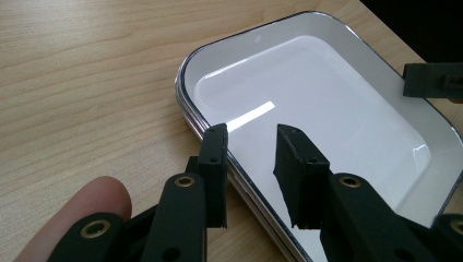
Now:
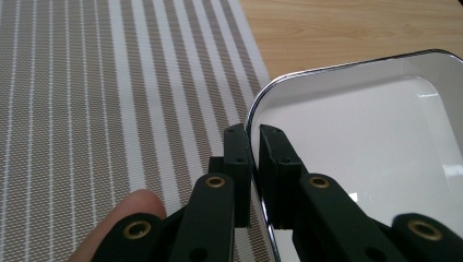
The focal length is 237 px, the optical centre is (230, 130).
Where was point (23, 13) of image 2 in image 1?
out of view
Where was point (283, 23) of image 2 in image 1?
out of view
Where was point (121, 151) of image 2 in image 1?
out of view
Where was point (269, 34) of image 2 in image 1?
out of view
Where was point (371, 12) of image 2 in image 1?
out of view
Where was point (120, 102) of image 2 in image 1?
out of view
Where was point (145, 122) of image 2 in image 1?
out of view
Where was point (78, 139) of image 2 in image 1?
out of view
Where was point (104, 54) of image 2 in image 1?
out of view
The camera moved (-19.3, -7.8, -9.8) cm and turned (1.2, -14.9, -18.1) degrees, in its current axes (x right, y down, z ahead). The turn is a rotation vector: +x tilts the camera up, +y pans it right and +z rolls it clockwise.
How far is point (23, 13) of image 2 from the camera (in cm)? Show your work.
Same point in image 1: out of view, so can't triangulate
Estimated depth: about 21.2 cm
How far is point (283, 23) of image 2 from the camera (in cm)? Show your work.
Same point in image 1: out of view, so can't triangulate
Estimated depth: about 30.1 cm
